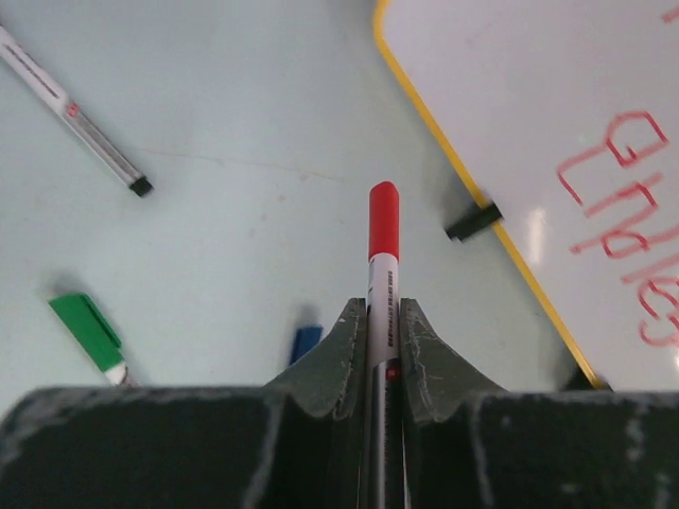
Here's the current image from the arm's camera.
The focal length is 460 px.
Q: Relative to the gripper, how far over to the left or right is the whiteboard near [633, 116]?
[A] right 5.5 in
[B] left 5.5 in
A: [A]
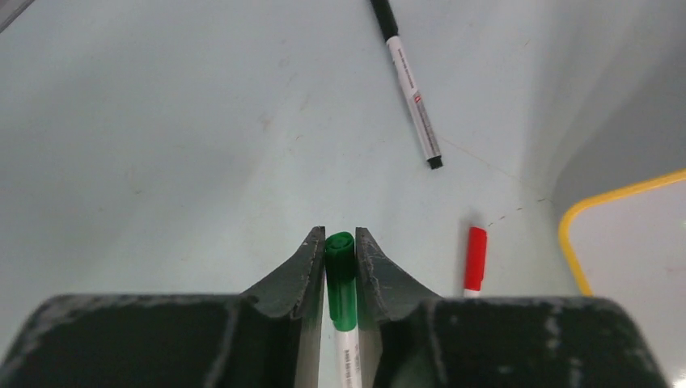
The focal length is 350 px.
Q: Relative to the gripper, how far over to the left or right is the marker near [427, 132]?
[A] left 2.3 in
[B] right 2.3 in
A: [B]
